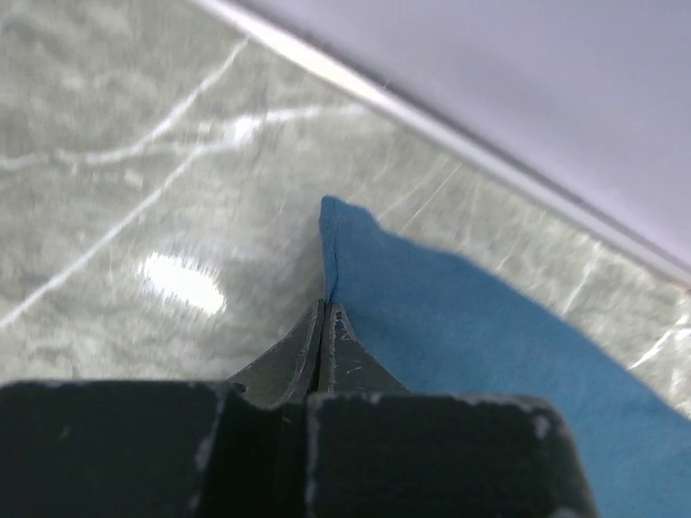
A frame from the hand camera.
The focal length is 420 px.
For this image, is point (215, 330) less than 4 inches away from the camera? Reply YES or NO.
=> NO.
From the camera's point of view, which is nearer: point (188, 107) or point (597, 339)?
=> Point (188, 107) and point (597, 339) differ in depth, and the closer of them is point (188, 107).
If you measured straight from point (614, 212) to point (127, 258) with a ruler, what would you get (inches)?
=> The real-world distance between point (614, 212) and point (127, 258) is approximately 10 inches.
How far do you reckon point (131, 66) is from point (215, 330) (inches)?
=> The straight-line distance between point (131, 66) and point (215, 330) is 5 inches.
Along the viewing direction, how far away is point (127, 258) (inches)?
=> Looking through the camera, point (127, 258) is about 7 inches away.
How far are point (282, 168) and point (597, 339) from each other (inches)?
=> The distance from point (282, 168) to point (597, 339) is 8 inches.
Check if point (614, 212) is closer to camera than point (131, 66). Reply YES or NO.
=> NO.
